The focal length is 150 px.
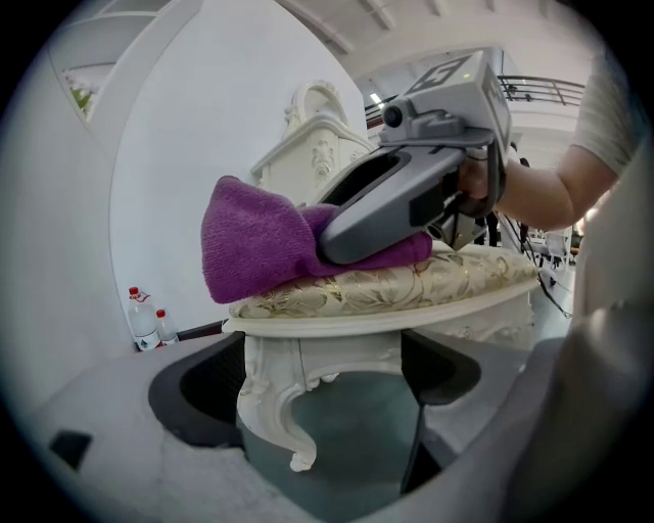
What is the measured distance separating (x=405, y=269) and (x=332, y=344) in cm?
7.3

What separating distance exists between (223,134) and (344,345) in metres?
0.838

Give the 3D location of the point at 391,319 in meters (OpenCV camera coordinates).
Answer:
(0.042, 0.040, 0.092)

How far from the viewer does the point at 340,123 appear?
1.109ft

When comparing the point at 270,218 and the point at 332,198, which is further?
the point at 332,198

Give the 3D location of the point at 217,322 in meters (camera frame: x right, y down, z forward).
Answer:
(-0.476, 0.278, 0.555)

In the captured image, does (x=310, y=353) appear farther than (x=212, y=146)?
No

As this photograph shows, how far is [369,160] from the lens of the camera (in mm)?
123

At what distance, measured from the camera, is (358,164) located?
0.126 meters

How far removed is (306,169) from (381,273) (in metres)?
0.398

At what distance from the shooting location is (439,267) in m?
0.101

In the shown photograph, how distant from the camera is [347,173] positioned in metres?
0.127

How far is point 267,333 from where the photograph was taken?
3.40 inches

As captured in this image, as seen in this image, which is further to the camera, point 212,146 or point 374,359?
point 212,146

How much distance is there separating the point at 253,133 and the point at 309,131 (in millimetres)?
449

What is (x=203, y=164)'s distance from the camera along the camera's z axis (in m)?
0.453

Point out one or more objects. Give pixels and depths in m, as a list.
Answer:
- cushioned seat (409,289): 0.092 m
- purple cloth (257,246): 0.081 m

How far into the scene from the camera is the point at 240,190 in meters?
0.081
